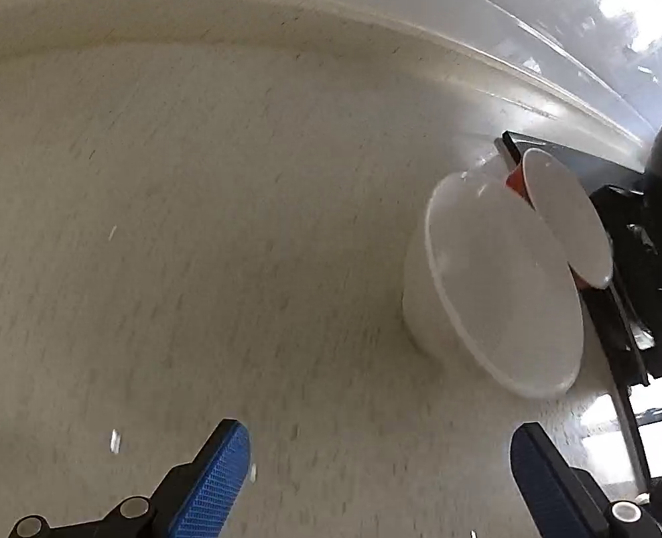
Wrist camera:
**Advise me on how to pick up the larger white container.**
Grip it gently by the rim with one finger inside and one outside, so that it doesn't tip or get squashed.

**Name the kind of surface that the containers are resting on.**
A beige speckled countertop

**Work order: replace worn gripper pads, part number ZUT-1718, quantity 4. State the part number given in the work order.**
The part number is ZUT-1718.

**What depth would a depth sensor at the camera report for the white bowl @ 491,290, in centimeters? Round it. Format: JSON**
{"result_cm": 22}

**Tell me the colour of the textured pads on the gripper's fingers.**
The textured pads are blue.

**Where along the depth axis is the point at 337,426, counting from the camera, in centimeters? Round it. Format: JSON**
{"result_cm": 18}

